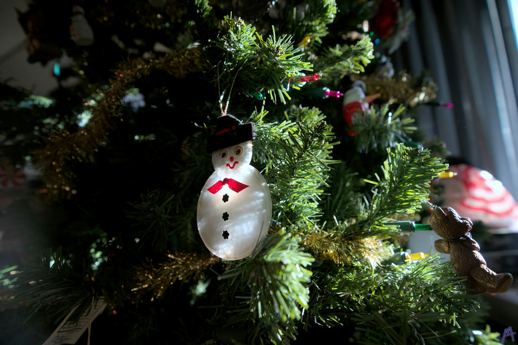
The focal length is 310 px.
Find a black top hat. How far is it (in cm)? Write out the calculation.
Location: (230, 133)
Endpoints: (206, 141), (255, 124)
Size in pixels = sqrt((255 - 206)**2 + (141 - 124)**2) = 52 px
True size ~ 3.6 cm
Depth = focal length * true size / size in pixels = 310 * 3.6 / 52 = 21.5 cm
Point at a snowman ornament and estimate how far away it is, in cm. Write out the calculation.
Location: (233, 193)
Endpoints: (231, 115), (233, 259)
Size in pixels = sqrt((233 - 231)**2 + (259 - 115)**2) = 144 px
True size ~ 9.9 cm
Depth = focal length * true size / size in pixels = 310 * 9.9 / 144 = 21.3 cm
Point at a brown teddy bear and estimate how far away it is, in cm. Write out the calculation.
Location: (465, 252)
Endpoints: (433, 207), (496, 292)
Size in pixels = sqrt((496 - 433)**2 + (292 - 207)**2) = 106 px
True size ~ 6.9 cm
Depth = focal length * true size / size in pixels = 310 * 6.9 / 106 = 20.2 cm
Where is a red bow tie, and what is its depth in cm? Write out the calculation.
Location: (229, 183)
Endpoints: (206, 189), (248, 186)
Size in pixels = sqrt((248 - 206)**2 + (189 - 186)**2) = 42 px
True size ~ 2.9 cm
Depth = focal length * true size / size in pixels = 310 * 2.9 / 42 = 21.4 cm
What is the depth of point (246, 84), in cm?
24.9
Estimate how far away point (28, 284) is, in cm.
24.4
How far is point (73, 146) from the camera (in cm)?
32.4
